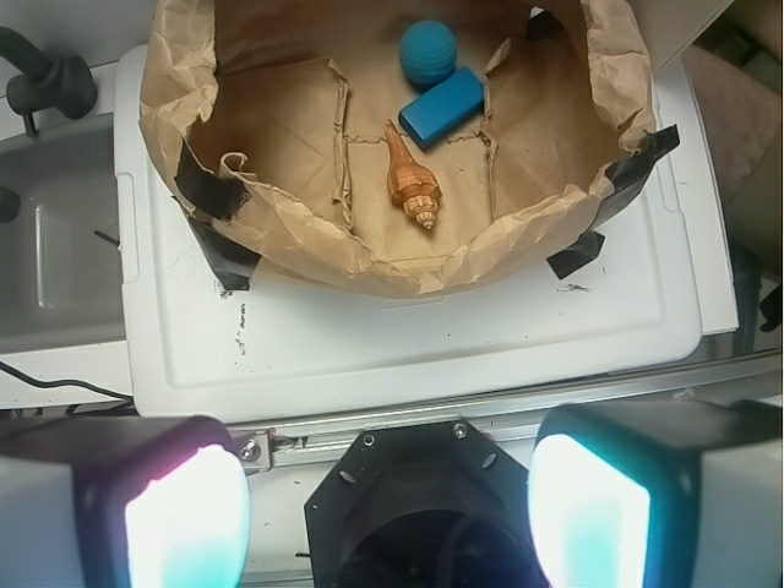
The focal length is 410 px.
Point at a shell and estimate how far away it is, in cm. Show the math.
Position in the image: (410, 183)
Edge pixels: (388, 191), (421, 165)
Apparent span = √((421 − 388)² + (191 − 165)²) = 42 px
Real span ≈ 2.8 cm
Distance from the camera = focal length × real span / apparent span = 410 × 2.8 / 42 = 27.3 cm
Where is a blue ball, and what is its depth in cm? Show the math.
Position in the image: (428, 52)
Edge pixels: (399, 54), (456, 54)
Apparent span = 456 − 399 = 57 px
Real span ≈ 3.9 cm
Distance from the camera = focal length × real span / apparent span = 410 × 3.9 / 57 = 28.1 cm
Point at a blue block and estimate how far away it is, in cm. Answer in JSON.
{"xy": [442, 105], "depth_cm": 27.7}
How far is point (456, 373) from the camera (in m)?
0.282
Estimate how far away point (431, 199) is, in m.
0.269
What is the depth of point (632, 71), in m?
0.184
